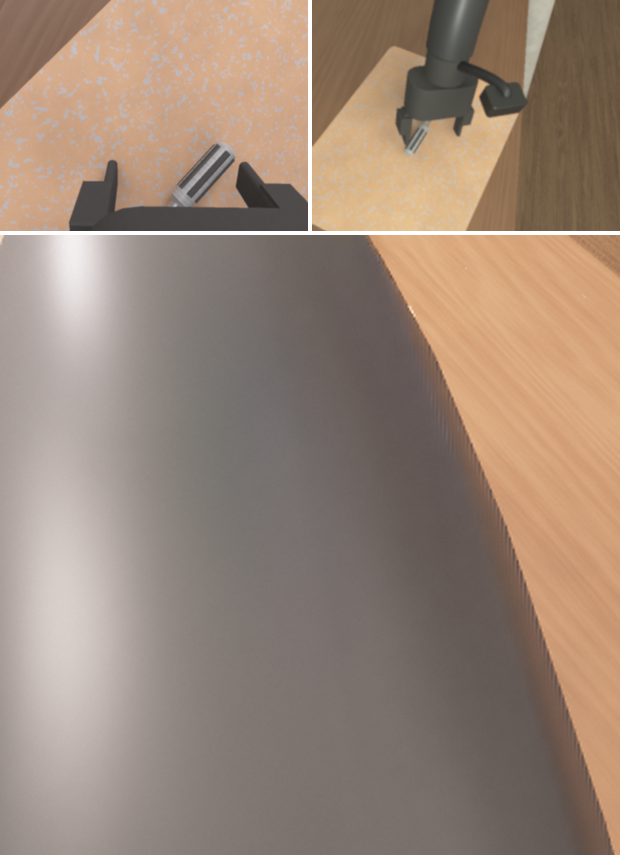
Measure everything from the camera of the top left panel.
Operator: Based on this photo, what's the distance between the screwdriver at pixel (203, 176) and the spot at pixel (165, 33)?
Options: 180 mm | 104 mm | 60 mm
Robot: 104 mm
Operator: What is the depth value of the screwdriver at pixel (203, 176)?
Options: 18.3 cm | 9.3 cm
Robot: 18.3 cm
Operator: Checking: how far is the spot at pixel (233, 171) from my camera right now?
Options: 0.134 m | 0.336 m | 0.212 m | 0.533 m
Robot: 0.212 m
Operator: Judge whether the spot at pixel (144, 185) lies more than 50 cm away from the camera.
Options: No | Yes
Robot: No
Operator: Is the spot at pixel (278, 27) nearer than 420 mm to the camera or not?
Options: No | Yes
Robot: Yes
